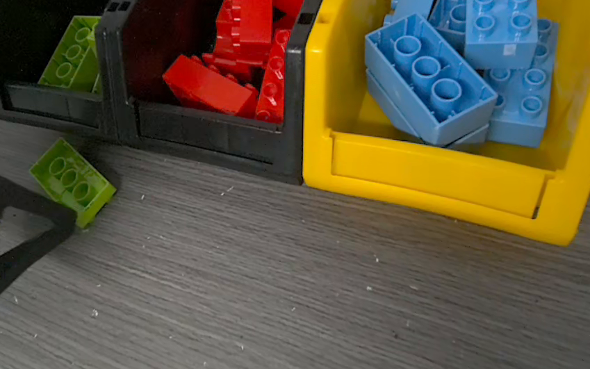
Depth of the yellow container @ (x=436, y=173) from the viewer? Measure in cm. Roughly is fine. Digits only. 21
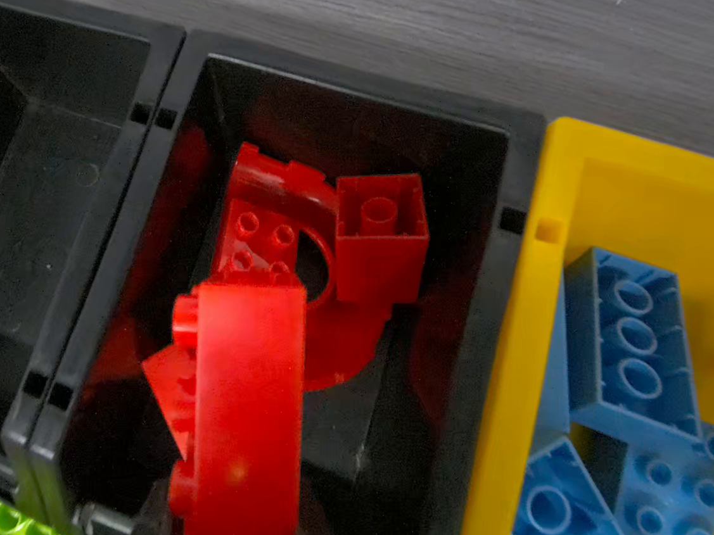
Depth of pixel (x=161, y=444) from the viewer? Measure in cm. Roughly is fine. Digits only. 18
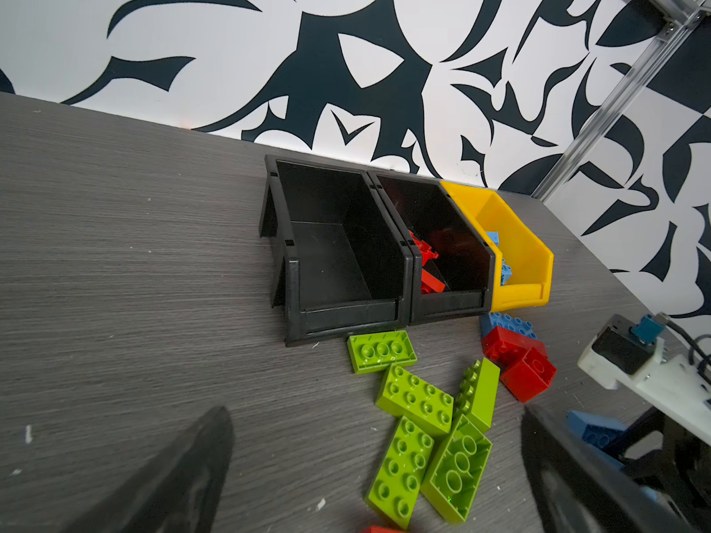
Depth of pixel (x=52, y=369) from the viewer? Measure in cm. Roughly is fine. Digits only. 21
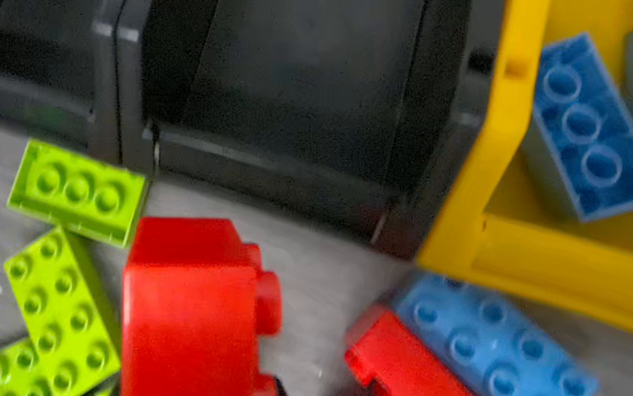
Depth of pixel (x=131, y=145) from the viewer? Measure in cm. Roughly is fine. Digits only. 18
